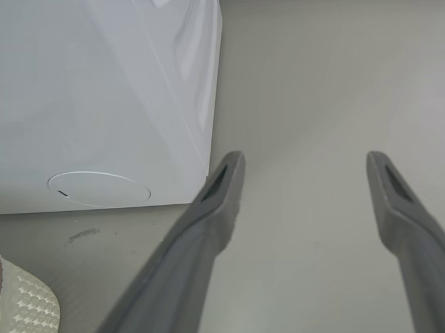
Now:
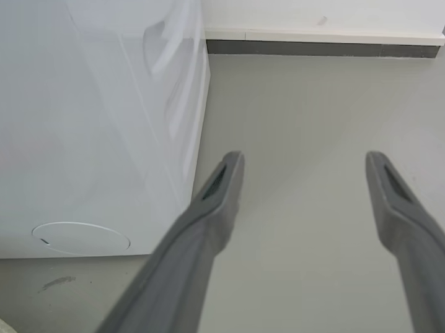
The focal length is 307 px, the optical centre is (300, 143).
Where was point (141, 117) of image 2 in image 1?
[146, 49]
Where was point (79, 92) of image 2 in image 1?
[66, 8]
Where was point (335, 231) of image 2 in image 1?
[363, 180]
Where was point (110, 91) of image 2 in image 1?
[102, 8]
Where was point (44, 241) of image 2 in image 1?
[62, 193]
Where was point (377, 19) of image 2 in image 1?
out of view
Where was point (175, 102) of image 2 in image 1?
[185, 41]
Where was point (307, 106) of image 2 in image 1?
[328, 50]
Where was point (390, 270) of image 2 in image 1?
hidden
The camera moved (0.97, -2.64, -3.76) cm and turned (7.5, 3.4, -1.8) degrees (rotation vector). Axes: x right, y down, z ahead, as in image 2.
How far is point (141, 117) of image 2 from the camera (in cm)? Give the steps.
In image 1: (146, 49)
Lens distortion: small
With the camera's turn undone = (146, 49) rotated by (-7.5, -3.4, 1.8) degrees = (130, 84)
Shift in y = 84 - 117 = -33 px
Pixels from centre = 84 - 143 = -59 px
Depth = (focal length · move down - pixels from centre · move ahead) / shift = (307 · (-2.64) - (-59) · (-3.76)) / (-33) = (-810.48 - 221.84) / (-33) = -1032.32 / (-33) = 31.3 cm
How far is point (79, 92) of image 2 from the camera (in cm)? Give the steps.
In image 1: (66, 8)
Lens distortion: too large to triangulate
Depth ≈ 22.5 cm
